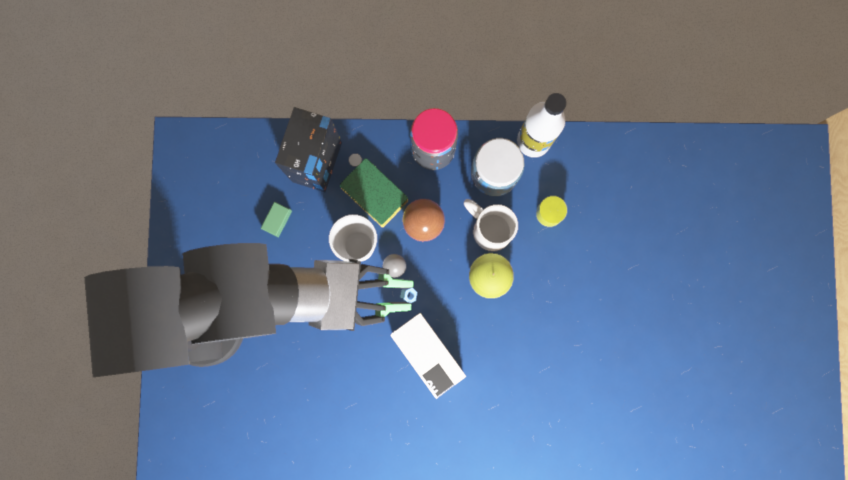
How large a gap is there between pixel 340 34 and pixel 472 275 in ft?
3.853

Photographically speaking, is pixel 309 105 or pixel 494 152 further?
pixel 309 105

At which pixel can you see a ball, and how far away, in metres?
[423,220], 1.276 metres

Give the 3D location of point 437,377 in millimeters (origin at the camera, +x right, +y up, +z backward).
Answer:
(22, -221, -1239)

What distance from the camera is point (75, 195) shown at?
2.158 meters

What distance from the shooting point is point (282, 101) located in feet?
7.179

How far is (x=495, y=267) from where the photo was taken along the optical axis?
50.04 inches

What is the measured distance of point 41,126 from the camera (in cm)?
218.0

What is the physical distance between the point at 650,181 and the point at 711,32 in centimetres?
107.5

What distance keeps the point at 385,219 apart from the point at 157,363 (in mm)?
588

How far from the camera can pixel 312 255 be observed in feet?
4.400

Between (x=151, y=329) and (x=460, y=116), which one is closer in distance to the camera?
(x=151, y=329)

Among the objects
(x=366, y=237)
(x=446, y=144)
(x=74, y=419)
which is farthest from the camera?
(x=74, y=419)

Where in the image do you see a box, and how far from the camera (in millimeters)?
(428,355), 1243 millimeters

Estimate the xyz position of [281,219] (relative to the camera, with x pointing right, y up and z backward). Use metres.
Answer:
(-0.245, 0.035, -1.325)

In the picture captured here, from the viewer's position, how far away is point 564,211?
130.8 centimetres

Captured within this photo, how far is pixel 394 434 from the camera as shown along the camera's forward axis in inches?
51.47

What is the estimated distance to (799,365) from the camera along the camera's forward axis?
4.333 feet

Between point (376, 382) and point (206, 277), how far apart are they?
520 millimetres
